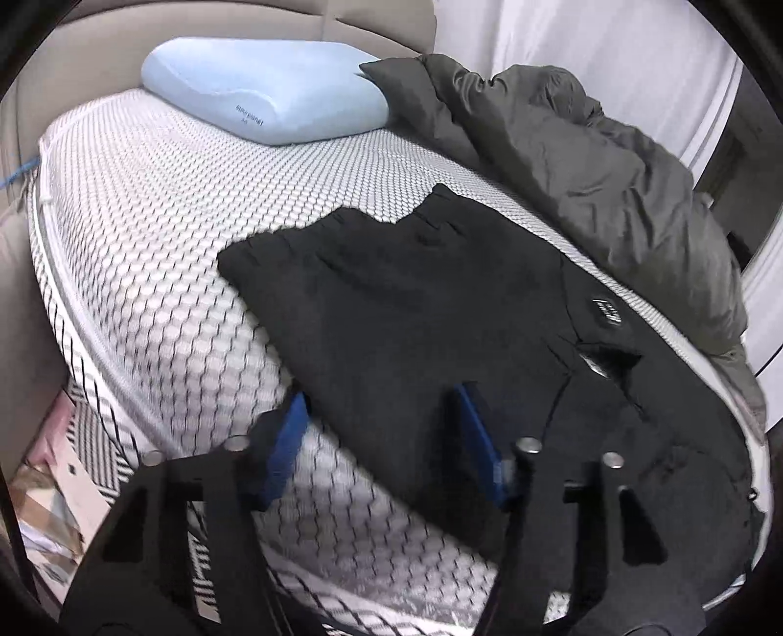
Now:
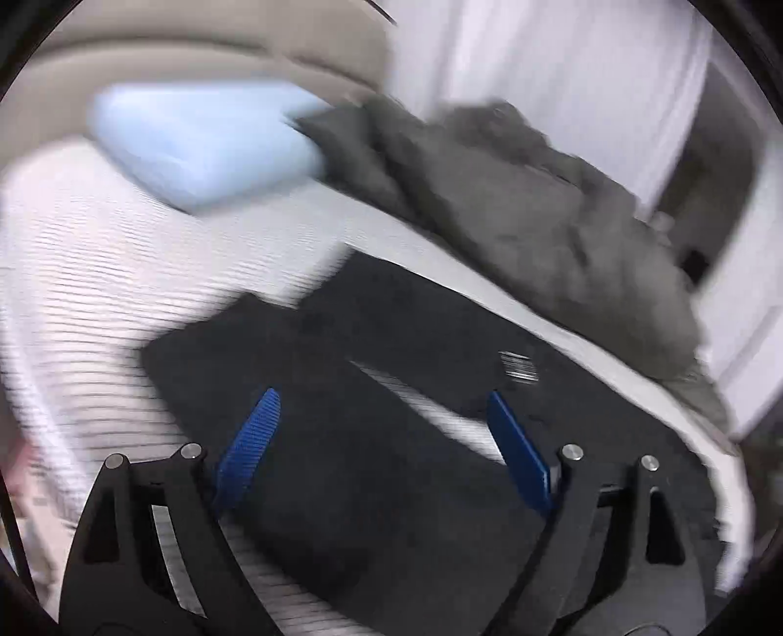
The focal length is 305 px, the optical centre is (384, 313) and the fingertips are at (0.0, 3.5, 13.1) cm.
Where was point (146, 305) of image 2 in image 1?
[236, 218]
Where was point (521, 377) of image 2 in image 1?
[616, 321]
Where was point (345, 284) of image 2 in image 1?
[444, 215]
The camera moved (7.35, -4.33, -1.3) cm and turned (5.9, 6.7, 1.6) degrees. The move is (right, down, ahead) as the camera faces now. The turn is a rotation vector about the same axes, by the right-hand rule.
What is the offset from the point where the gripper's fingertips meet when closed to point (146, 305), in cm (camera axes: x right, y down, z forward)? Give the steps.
Same point in image 1: (236, 218)
Lens distortion: too large to triangulate
Depth: about 21.5 cm
Right of the camera: about -21.8 cm
Down from the camera: about -0.7 cm
Offset = (right, down, depth) - fingertips = (-21.8, -0.7, 21.5) - (0.0, 3.5, 13.1) = (-21.8, -4.2, 8.4) cm
Between the fingers? no
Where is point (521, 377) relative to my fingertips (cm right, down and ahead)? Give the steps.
Same point in image 1: (616, 321)
Lens distortion: too large to triangulate
Depth: about 33.7 cm
Right of the camera: about 16.5 cm
Down from the camera: about 7.8 cm
Offset = (right, down, depth) - fingertips = (16.5, 7.8, 33.7) - (0.0, 3.5, 13.1) = (16.5, 4.3, 20.6) cm
Between the fingers? no
